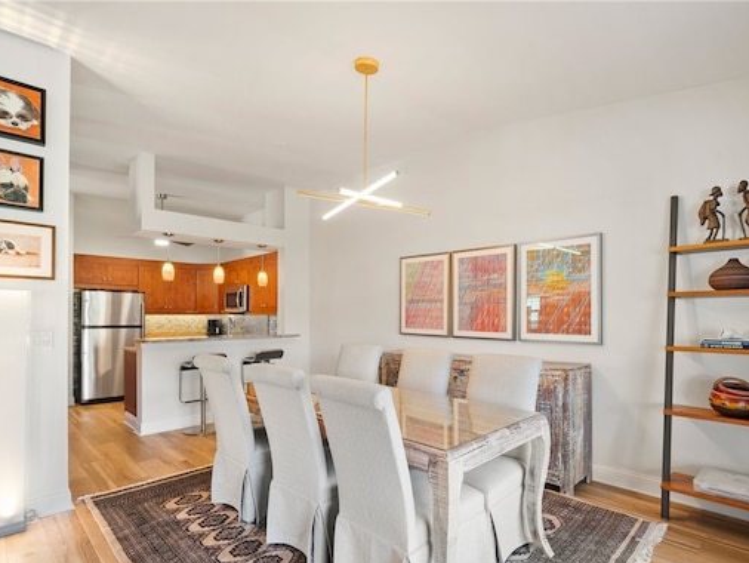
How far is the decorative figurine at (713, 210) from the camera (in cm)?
268.8
